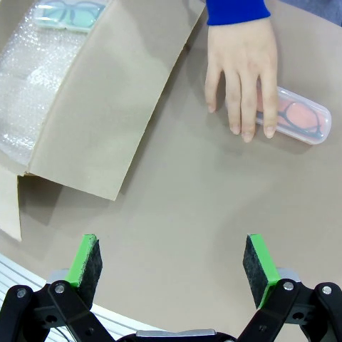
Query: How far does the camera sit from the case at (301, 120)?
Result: 0.336 m.
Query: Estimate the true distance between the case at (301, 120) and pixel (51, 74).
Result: 0.415 m.
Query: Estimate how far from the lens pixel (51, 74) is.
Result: 0.399 m.
